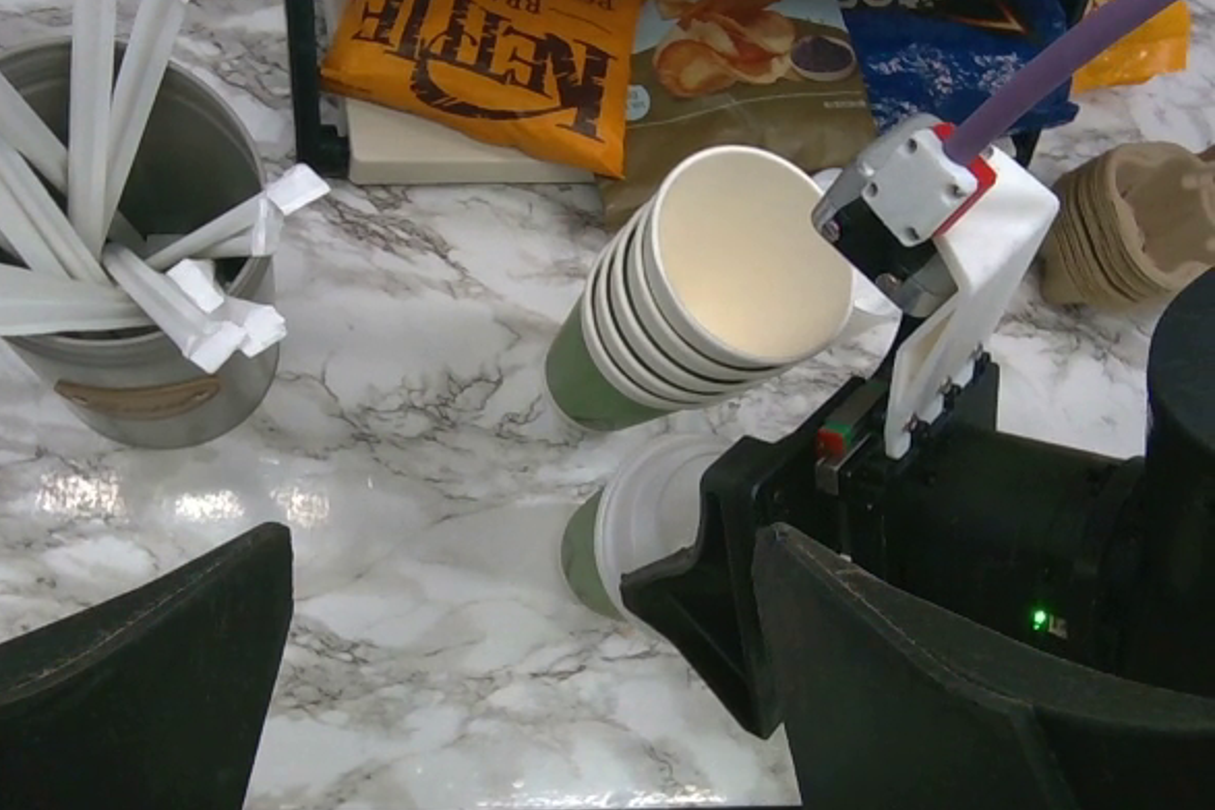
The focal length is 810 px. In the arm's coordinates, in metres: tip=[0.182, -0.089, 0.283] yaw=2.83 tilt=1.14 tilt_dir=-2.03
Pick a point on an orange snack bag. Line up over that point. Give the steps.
Orange snack bag: pixel (495, 38)
Where the gripper would land: (376, 608)
Gap right in the image ≈ 0.038 m
Gap up in the image ≈ 0.285 m
Image right, in the arm's axes = (cos(yaw), sin(yaw)) = (cos(2.83), sin(2.83)) = (-0.952, 0.307)
Image up, in the arm's axes = (-sin(yaw), cos(yaw)) = (-0.307, -0.952)
Move = gap right × image right + gap up × image up = 0.038 × (-0.952, 0.307) + 0.285 × (-0.307, -0.952) = (-0.124, -0.260) m
Goal = tip + move = (0.182, -0.089) + (-0.124, -0.260) = (0.058, -0.349) m
Length of the move = √((-0.124)² + (-0.260)²) = 0.288 m
Lined up to begin with (within 0.02 m)? 0.288 ≥ 0.02, so no
